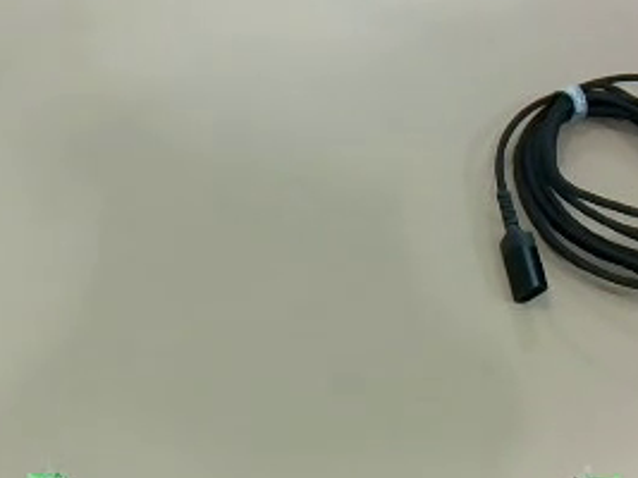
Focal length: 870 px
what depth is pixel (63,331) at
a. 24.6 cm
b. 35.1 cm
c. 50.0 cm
b
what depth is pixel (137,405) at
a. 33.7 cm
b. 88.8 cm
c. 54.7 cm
a
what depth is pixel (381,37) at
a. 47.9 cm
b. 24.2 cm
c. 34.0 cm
a
